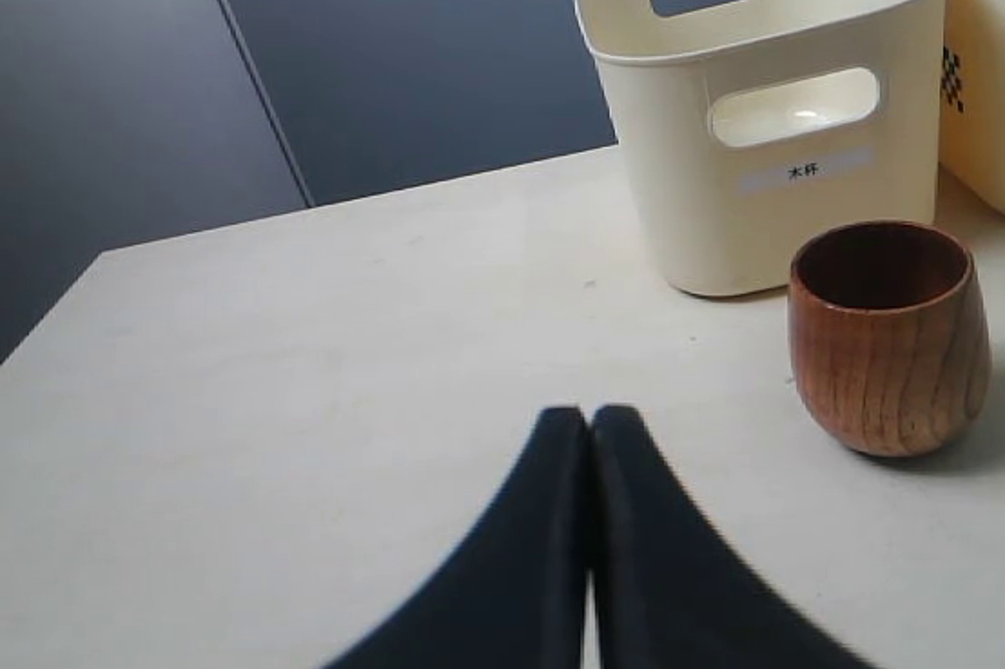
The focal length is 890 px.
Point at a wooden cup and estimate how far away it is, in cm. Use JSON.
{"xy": [891, 336], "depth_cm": 33.7}
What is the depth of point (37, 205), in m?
1.087
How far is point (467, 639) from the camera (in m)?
0.067
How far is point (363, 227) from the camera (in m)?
0.702
